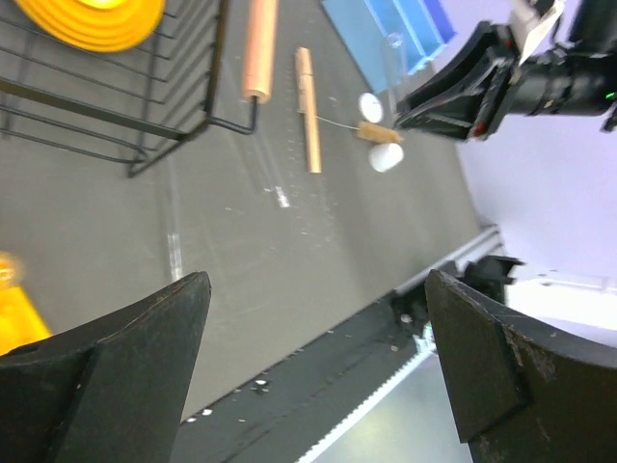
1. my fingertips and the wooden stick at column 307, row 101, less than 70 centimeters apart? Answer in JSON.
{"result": true}
